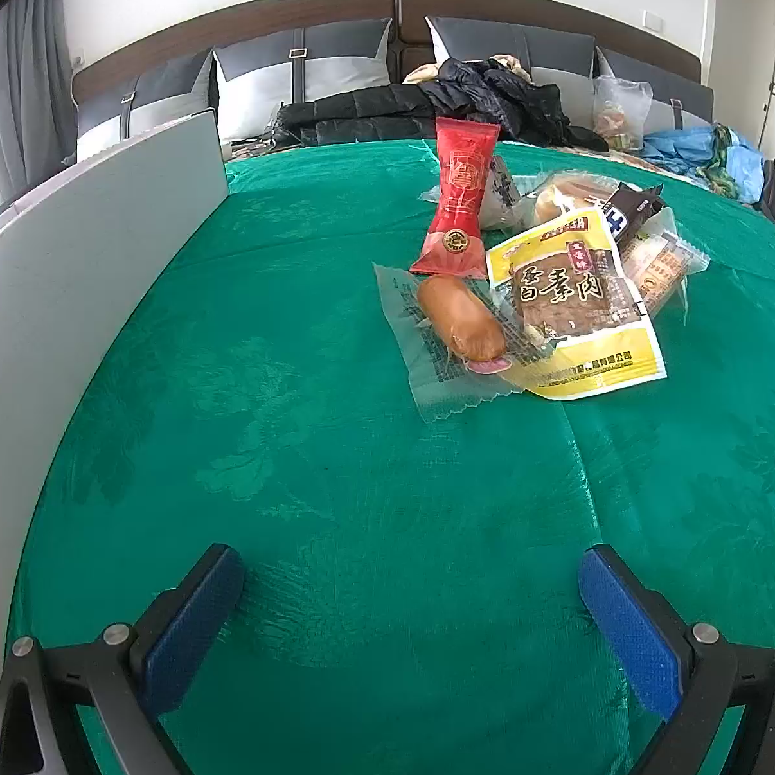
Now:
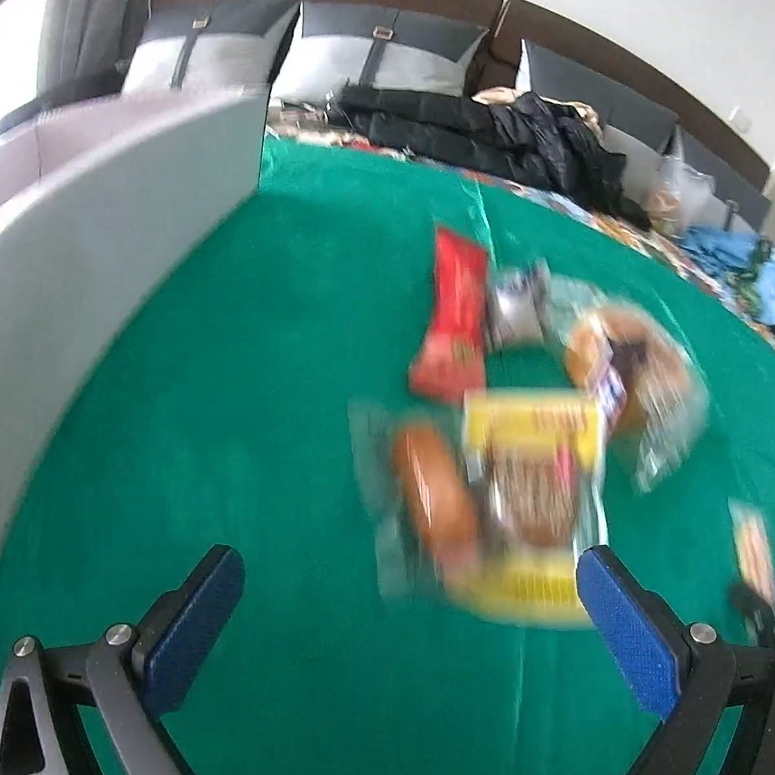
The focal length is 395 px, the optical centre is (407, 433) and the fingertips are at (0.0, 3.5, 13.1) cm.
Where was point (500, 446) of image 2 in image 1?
[520, 264]
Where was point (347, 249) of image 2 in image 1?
[319, 204]
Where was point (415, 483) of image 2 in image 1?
[441, 312]
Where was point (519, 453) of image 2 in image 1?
[537, 263]
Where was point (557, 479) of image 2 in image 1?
[577, 270]
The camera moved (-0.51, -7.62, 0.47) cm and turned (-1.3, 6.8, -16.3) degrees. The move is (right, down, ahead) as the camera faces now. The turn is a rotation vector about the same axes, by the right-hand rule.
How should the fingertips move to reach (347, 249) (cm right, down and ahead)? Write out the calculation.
Match in image 1: (319, 204)
Lens distortion: too large to triangulate
Depth by eye ~ 25.7 cm
Right of the camera ~ -4.3 cm
Down from the camera ~ -13.1 cm
From the fingertips = (right, down, depth) - fingertips = (-4.3, -13.1, 25.7) - (0.0, 3.5, 13.1) = (-4.3, -16.6, 12.6) cm
Would the fingertips close on that exact spot? no
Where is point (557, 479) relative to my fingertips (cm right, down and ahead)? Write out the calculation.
Match in image 1: (577, 270)
Lens distortion: too large to triangulate
Depth by eye ~ 15.9 cm
Right of the camera ~ 6.4 cm
Down from the camera ~ 2.0 cm
From the fingertips = (right, down, depth) - fingertips = (6.4, 2.0, 15.9) - (0.0, 3.5, 13.1) = (6.4, -1.5, 2.8) cm
Would the fingertips close on that exact spot? no
